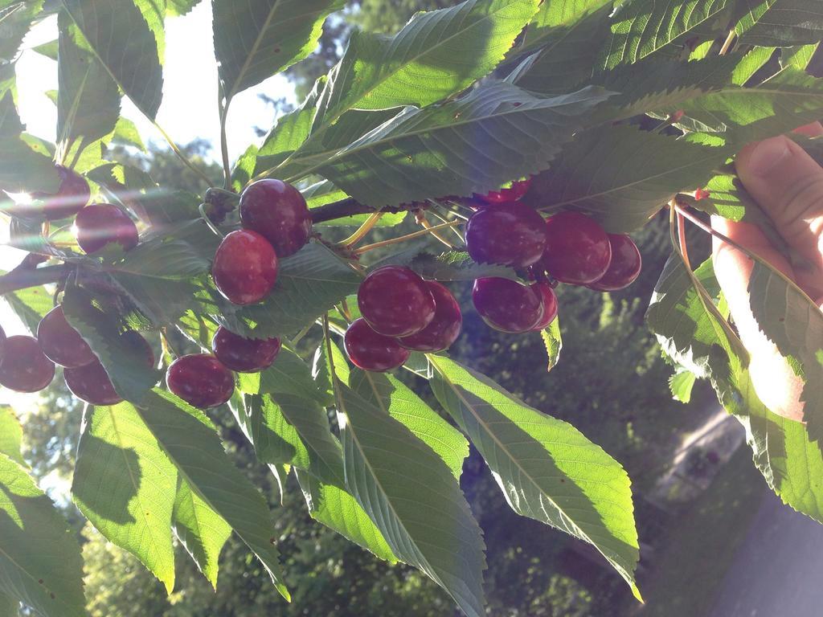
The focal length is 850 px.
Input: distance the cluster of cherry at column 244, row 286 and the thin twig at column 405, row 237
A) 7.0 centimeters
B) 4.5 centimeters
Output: A
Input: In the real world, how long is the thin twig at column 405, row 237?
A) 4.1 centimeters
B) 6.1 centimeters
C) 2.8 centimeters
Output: A
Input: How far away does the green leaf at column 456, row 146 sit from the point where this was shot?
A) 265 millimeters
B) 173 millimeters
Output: A
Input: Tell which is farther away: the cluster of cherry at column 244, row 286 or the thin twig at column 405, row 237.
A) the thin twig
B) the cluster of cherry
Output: A
